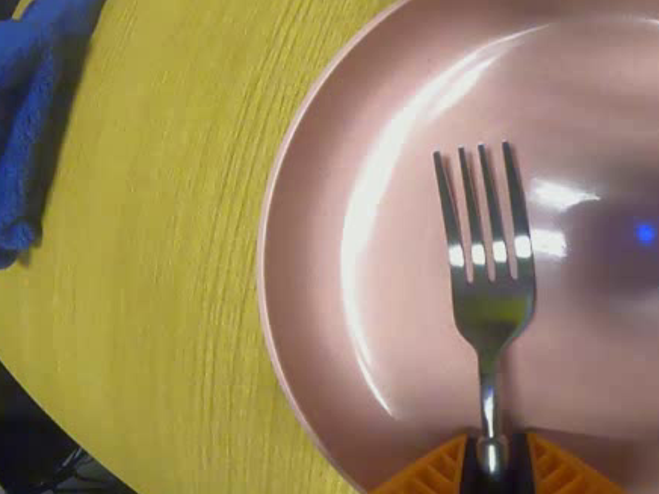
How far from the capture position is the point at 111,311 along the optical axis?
0.24 m

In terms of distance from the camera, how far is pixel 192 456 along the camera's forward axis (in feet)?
0.71

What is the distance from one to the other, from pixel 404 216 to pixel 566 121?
57mm

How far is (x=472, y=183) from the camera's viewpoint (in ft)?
0.44

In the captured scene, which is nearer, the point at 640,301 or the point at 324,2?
the point at 640,301

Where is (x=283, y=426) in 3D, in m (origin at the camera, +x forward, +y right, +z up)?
(0.183, -0.022, -0.079)

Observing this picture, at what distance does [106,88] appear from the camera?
0.812 ft

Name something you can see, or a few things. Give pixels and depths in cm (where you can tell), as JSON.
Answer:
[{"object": "folded blue cloth", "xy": [11, 114]}, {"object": "round wooden table", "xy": [170, 183], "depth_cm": 21.2}, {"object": "fork", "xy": [487, 251], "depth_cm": 13.0}]

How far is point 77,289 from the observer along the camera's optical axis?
0.26 m

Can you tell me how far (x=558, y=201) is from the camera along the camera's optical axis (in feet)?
0.40

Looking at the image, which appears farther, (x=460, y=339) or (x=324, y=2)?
(x=324, y=2)

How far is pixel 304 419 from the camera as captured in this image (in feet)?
0.46

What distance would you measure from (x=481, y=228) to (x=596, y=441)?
0.08 metres

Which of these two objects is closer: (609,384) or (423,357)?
(609,384)

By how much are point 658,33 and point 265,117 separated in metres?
0.14

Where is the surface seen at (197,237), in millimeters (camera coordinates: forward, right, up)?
(202, -56, 4)

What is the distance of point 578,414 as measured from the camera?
0.12 meters
